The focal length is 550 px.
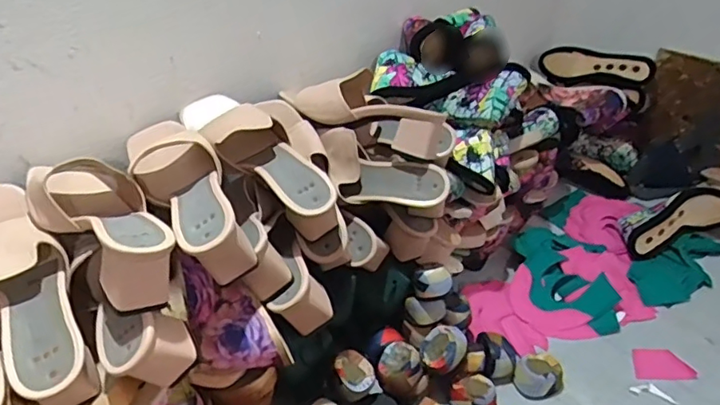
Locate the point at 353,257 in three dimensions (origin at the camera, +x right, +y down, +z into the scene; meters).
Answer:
(-0.009, 0.070, 0.698)

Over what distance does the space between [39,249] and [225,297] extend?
0.175m

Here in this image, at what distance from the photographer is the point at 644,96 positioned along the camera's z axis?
1.179 meters

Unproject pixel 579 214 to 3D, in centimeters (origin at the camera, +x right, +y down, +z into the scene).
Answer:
(43.8, 2.3, 108.9)

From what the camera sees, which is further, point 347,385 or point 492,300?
point 492,300

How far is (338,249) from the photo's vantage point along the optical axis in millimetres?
638

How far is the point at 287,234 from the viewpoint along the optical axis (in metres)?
0.642

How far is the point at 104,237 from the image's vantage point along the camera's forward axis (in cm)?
44.0

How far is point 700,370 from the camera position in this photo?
0.774 m

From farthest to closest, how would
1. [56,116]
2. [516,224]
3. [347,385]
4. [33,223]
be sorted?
[516,224] > [347,385] > [56,116] > [33,223]

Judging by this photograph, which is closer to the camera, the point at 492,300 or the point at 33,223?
the point at 33,223

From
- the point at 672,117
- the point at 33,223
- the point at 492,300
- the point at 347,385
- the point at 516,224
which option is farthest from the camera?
the point at 672,117

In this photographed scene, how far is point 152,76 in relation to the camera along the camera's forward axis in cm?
64.4

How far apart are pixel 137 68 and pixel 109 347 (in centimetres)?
32.2

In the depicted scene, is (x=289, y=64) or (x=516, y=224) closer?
(x=289, y=64)

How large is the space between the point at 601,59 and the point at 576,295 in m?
0.628

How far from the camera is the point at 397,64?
84.6 cm

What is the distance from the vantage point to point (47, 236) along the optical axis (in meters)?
0.506

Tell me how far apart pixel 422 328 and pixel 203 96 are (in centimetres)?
42.0

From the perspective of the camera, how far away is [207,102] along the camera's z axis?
0.687 meters

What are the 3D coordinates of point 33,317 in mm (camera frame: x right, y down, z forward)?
(-282, 100, 473)

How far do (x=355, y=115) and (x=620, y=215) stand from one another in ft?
2.114

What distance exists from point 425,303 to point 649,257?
18.55 inches
